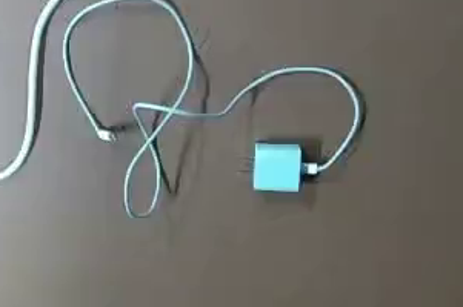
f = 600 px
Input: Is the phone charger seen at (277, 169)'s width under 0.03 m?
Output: no
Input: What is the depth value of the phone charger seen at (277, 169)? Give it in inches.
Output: Approximately 21.7 in.
